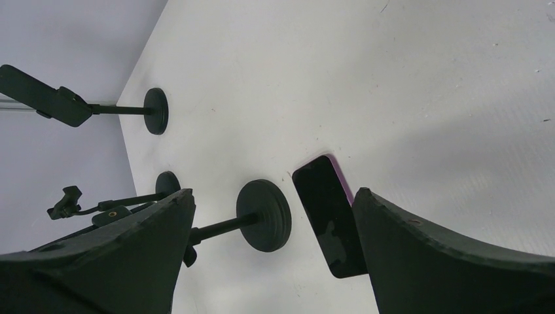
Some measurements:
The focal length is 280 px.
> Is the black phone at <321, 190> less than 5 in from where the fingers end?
no
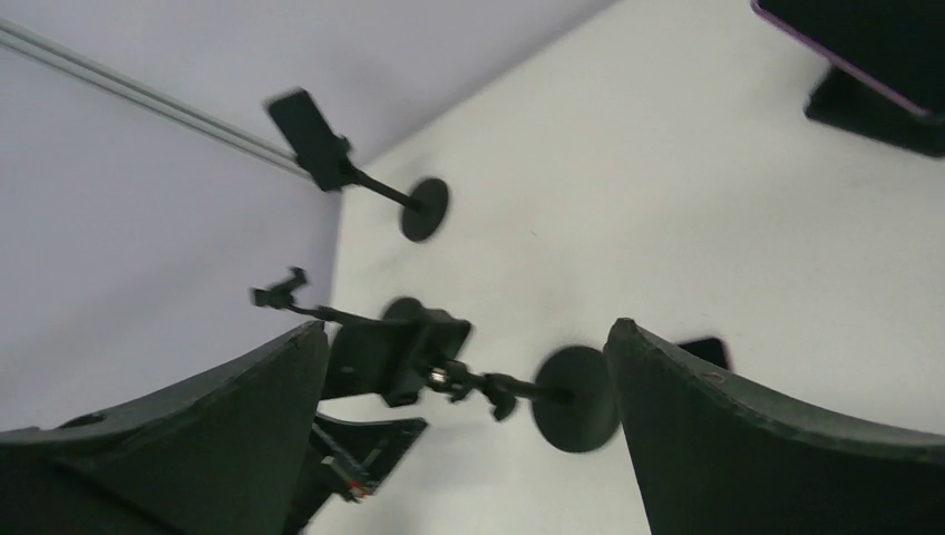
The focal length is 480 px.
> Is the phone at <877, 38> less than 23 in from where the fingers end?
yes
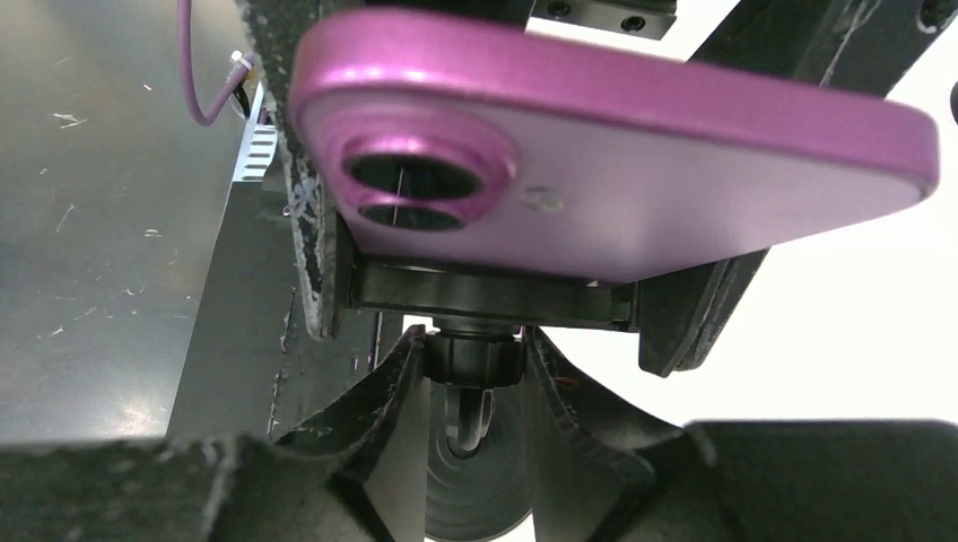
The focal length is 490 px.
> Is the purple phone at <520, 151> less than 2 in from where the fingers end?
no
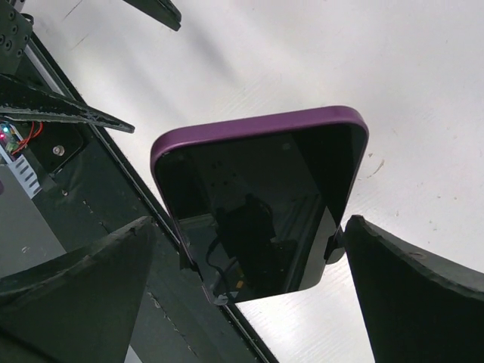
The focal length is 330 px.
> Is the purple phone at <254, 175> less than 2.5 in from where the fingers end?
yes
